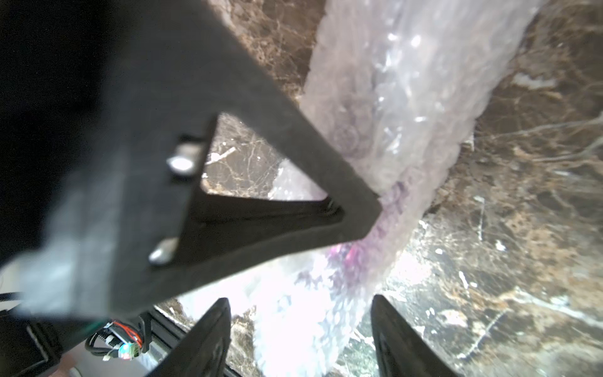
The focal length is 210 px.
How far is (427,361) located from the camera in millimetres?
61

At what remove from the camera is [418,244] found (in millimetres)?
135

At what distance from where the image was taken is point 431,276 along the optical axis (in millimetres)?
136

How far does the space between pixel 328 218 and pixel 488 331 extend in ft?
0.46

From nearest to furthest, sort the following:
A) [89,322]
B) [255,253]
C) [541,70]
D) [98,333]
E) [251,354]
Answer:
[255,253] → [541,70] → [251,354] → [89,322] → [98,333]

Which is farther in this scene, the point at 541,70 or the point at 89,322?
the point at 89,322

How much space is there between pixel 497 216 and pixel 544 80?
64 millimetres

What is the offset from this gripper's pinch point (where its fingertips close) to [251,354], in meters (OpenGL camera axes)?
(-0.054, -0.118, -0.133)

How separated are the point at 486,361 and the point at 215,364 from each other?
16.5cm

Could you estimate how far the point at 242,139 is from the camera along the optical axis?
17.0 centimetres

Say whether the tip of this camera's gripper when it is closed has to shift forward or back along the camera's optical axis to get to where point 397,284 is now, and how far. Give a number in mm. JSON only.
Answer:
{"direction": "forward", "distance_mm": 51}

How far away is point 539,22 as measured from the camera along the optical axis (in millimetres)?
94

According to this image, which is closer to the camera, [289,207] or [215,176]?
[289,207]

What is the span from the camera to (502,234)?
0.12 metres

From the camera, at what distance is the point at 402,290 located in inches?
5.73

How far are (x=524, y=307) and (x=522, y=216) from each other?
0.05 m

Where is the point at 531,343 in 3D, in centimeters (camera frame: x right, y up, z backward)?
(13.5, -8.4, -12.2)

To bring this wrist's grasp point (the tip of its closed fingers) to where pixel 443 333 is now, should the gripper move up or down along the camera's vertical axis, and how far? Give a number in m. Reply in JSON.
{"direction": "down", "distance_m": 0.041}

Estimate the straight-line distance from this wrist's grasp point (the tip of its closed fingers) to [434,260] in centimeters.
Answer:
9.3

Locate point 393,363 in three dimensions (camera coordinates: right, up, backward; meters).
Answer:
(0.034, -0.060, -0.078)

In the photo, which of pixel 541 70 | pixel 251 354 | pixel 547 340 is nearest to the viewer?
pixel 541 70

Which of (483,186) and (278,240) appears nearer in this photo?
(278,240)

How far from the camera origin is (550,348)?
0.12 meters

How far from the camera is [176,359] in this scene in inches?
2.45

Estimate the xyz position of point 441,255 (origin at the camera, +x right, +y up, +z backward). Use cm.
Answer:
(8.8, -3.9, -13.1)

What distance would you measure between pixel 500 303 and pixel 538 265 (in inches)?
1.13
